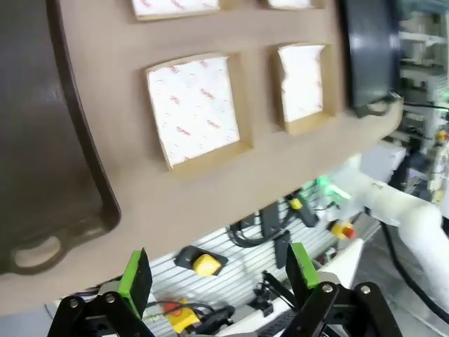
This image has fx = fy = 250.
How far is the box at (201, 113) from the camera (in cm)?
34.1
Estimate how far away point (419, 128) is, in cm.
160.8
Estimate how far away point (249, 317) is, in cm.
78.3
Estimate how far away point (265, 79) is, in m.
0.375
